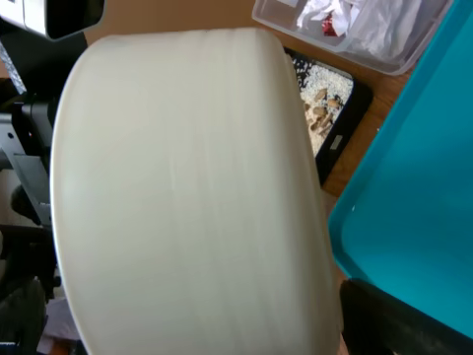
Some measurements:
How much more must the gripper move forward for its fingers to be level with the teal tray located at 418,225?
22.2 cm
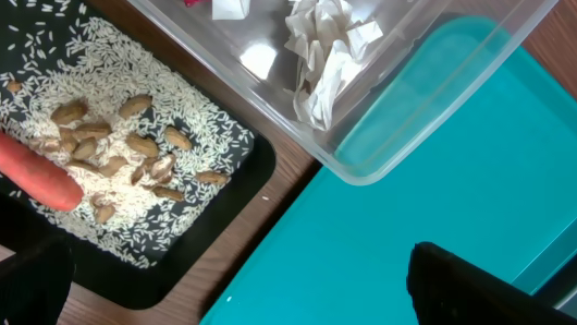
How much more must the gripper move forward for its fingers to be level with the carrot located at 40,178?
15.4 cm
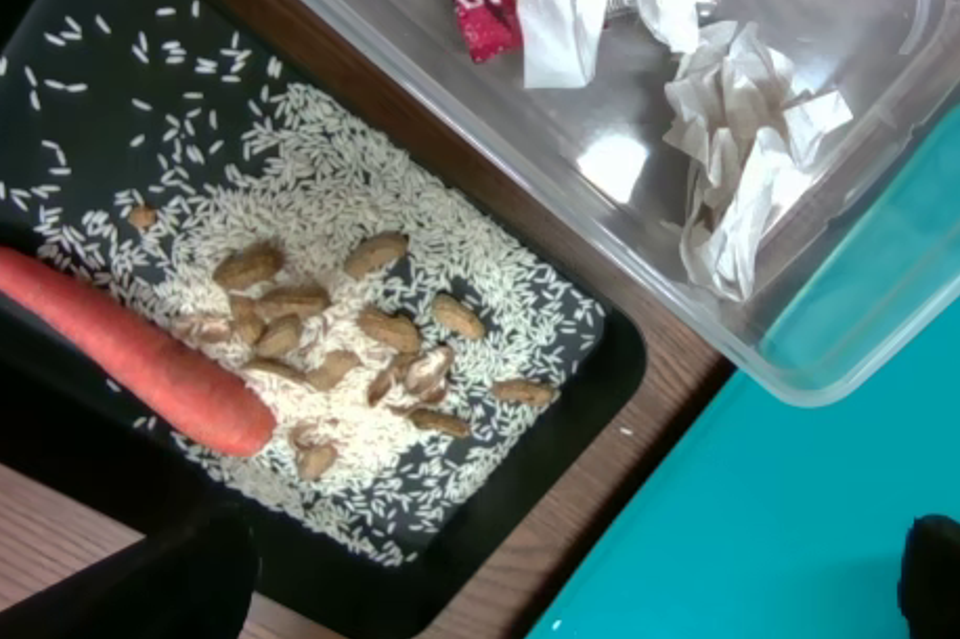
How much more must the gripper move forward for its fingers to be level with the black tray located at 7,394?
15.5 cm
